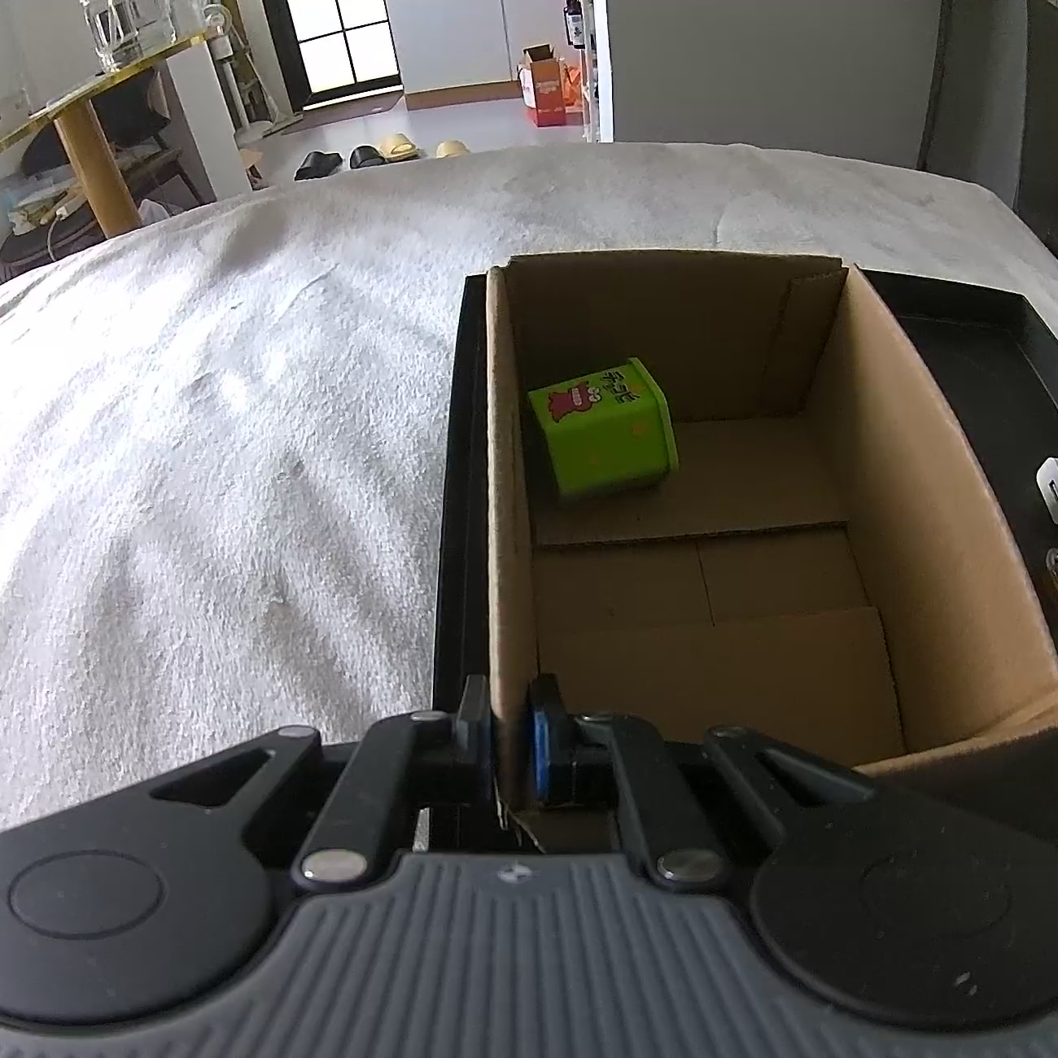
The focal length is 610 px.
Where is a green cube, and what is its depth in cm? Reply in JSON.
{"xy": [605, 430], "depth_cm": 21.1}
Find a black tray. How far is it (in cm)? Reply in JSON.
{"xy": [994, 326], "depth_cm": 30.8}
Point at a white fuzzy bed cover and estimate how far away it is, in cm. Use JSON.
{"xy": [155, 408], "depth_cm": 36.2}
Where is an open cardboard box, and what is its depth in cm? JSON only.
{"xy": [929, 489], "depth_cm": 16.5}
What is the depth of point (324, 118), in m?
2.221
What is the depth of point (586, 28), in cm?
115.4
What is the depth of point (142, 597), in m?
0.268
